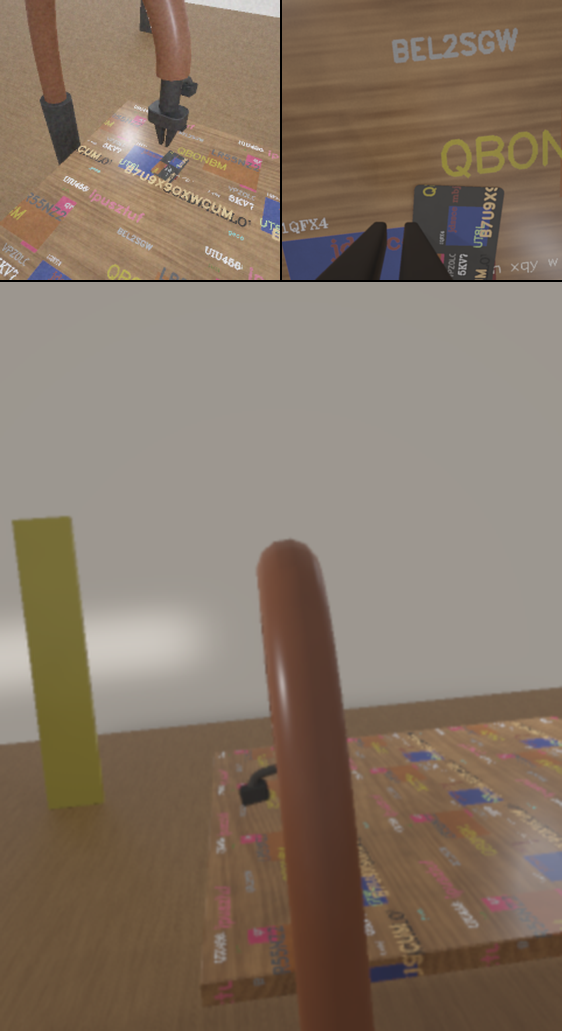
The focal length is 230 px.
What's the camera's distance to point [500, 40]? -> Looks like 12.4 cm.
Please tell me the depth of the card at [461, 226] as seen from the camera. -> That's 14.3 cm.
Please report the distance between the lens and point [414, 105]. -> It's 12.7 cm away.
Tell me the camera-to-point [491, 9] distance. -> That's 12.0 cm.
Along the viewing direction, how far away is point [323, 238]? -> Close to 13.9 cm.
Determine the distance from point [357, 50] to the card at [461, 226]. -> That's roughly 11.7 cm.
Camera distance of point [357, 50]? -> I'd estimate 12.0 cm.
